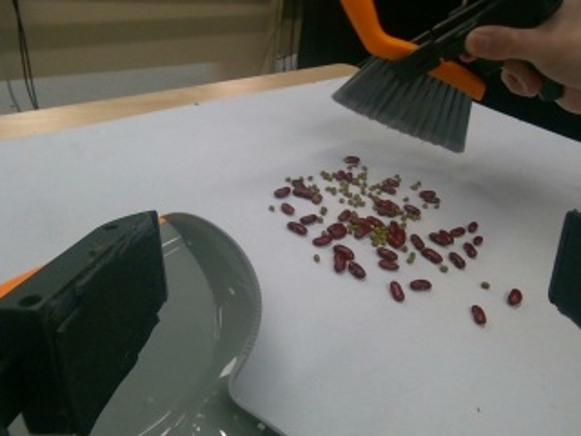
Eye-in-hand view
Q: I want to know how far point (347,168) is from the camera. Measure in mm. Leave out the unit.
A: 389
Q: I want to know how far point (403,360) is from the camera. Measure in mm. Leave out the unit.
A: 219
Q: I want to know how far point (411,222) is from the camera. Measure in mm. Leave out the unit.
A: 326
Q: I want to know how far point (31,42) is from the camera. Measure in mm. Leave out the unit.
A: 1295
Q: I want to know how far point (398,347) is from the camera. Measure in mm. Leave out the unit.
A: 226
